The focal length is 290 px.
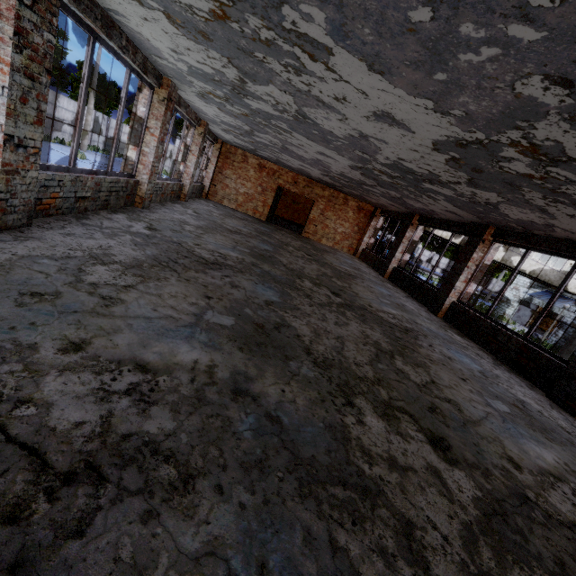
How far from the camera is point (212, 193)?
55.1 ft

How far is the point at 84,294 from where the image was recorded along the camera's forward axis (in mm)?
3023

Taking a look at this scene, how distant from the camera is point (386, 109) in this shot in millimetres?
3803

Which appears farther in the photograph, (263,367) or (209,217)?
(209,217)

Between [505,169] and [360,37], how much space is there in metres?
3.01

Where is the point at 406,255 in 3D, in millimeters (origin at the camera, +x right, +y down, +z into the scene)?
(5570, -1546, 13555)

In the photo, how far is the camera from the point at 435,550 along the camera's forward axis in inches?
73.2

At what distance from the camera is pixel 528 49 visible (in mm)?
1999

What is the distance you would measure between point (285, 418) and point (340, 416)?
24.4 inches

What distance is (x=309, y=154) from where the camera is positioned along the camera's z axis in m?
9.23

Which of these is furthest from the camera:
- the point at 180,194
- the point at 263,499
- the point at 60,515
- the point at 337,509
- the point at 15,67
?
the point at 180,194

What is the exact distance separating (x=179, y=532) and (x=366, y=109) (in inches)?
191

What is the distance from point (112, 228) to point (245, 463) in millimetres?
5106

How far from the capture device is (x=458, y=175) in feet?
17.4

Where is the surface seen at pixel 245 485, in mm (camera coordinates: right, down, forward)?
(-264, 1222, 1781)

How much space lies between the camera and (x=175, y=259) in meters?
5.09

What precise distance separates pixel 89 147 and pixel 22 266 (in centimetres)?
3365

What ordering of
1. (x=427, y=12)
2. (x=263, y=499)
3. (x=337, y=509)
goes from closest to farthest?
(x=263, y=499) < (x=337, y=509) < (x=427, y=12)

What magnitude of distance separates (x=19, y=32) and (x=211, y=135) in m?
11.4

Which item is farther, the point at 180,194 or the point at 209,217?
the point at 180,194

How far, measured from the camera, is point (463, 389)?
4.59 m

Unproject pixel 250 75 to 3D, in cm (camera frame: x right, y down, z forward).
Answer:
(-59, -337, 455)

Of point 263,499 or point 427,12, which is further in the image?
point 427,12
